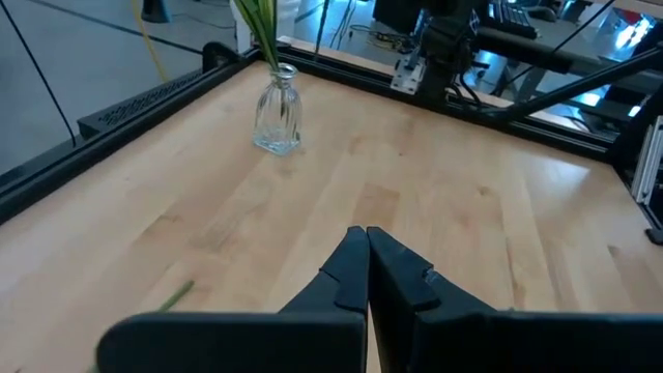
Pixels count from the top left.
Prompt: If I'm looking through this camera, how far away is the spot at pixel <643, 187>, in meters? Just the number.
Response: 0.569

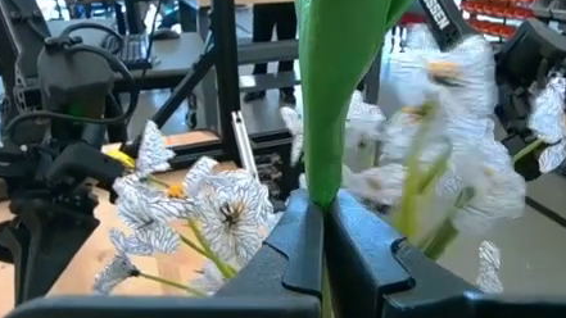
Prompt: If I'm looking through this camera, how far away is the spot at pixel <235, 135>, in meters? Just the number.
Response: 0.869

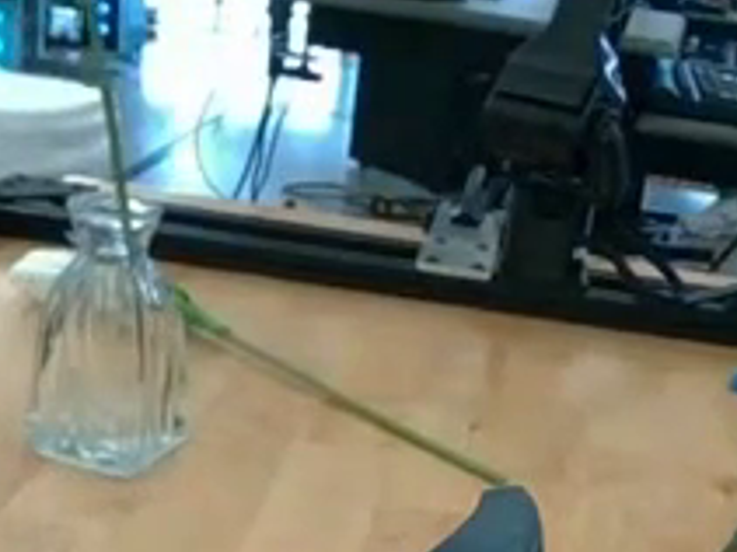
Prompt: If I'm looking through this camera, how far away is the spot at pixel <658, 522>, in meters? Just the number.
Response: 0.506

